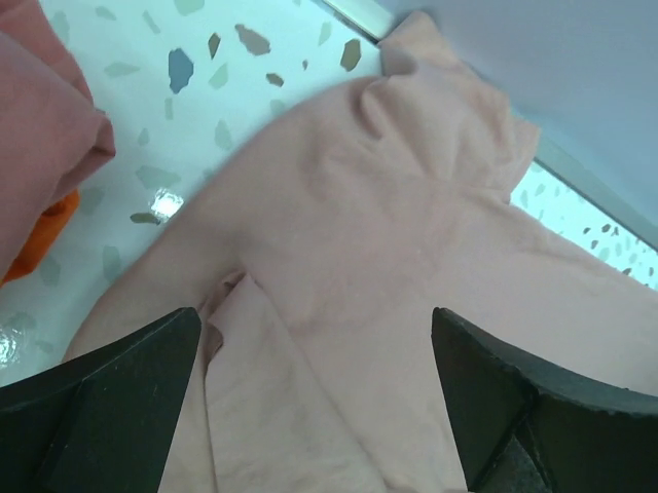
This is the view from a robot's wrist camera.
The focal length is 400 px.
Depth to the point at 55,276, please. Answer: 19.0 cm.
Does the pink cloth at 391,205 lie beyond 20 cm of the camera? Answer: Yes.
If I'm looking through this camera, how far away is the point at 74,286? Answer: 19.5 cm.
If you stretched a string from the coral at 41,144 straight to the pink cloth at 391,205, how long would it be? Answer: 20.3 cm.
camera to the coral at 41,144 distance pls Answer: 10.8 cm.
